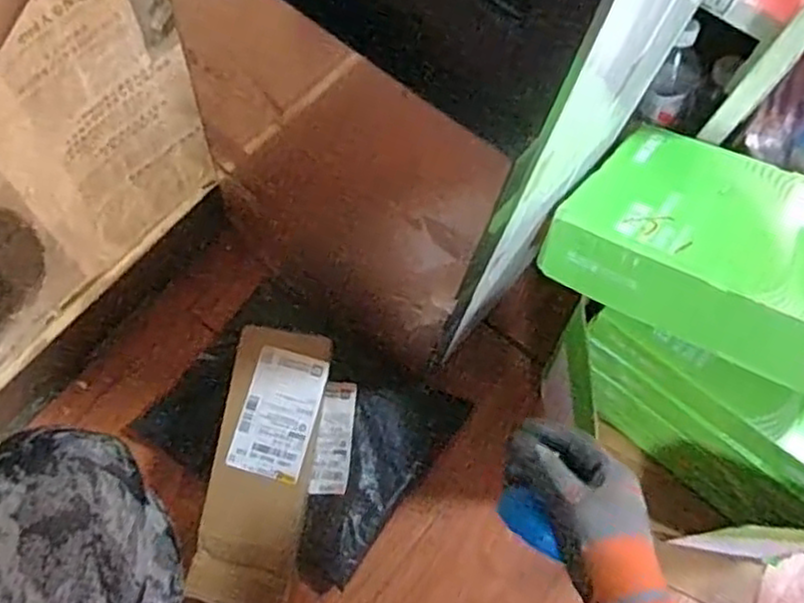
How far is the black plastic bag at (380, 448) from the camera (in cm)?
80.4
